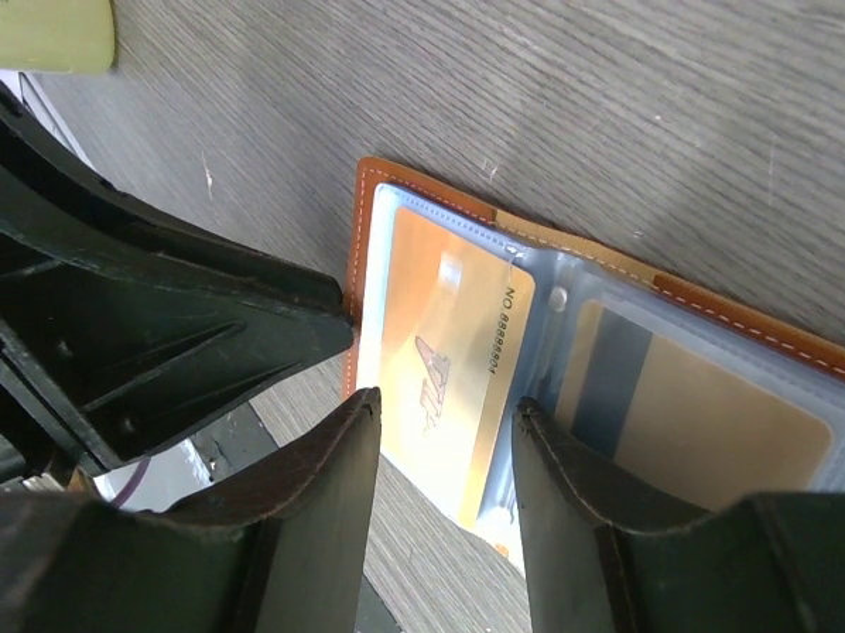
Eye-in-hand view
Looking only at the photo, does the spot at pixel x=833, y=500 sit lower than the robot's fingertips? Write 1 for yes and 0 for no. 1
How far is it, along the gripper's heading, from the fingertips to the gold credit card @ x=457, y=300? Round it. 2 cm
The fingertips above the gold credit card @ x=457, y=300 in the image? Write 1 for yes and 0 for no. 0
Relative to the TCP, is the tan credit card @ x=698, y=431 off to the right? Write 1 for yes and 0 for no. 1
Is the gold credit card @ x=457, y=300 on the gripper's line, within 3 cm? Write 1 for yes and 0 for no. 1
